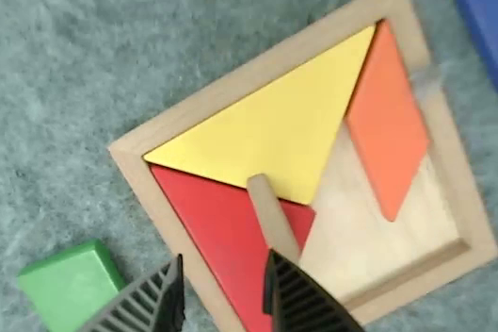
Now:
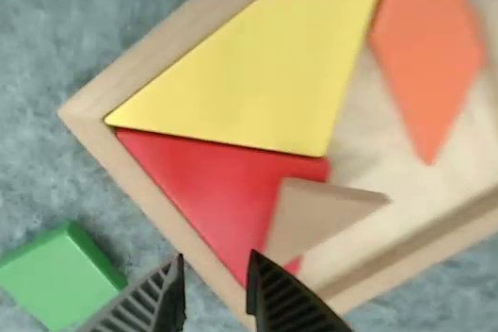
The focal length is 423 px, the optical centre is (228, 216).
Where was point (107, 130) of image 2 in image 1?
[144, 165]
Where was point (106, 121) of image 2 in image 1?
[145, 157]
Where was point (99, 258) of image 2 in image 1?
[113, 275]
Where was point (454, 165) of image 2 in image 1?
[411, 226]
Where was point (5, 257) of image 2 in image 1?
[30, 267]
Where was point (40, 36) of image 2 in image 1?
[103, 91]
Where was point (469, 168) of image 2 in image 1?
[423, 229]
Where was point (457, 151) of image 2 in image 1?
[413, 214]
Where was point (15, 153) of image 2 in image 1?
[63, 177]
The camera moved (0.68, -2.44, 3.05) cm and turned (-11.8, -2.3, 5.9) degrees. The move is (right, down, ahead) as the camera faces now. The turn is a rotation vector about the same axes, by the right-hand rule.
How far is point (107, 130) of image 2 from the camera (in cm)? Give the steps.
In image 1: (144, 165)
Lens distortion: small
Without the rotation = (144, 165) rotated by (11.8, 2.3, -5.9) degrees = (149, 83)
Parallax in y = 83 − 130 = -47 px
Pixels from centre = 83 − 216 = -133 px
Depth = (focal length × move down − pixels from centre × move ahead) / parallax = (423 × (-2.44) − (-133) × 3.05) / (-47) = (-1032.12 − (-405.65)) / (-47) = -626.47 / (-47) = 13.3 cm
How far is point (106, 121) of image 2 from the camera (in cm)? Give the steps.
In image 1: (145, 157)
Lens distortion: small
Without the rotation = (145, 157) rotated by (11.8, 2.3, -5.9) degrees = (148, 74)
Parallax in y = 74 − 121 = -47 px
Pixels from centre = 74 − 216 = -142 px
Depth = (focal length × move down − pixels from centre × move ahead) / parallax = (423 × (-2.44) − (-142) × 3.05) / (-47) = (-1032.12 − (-433.1)) / (-47) = -599.02 / (-47) = 12.7 cm
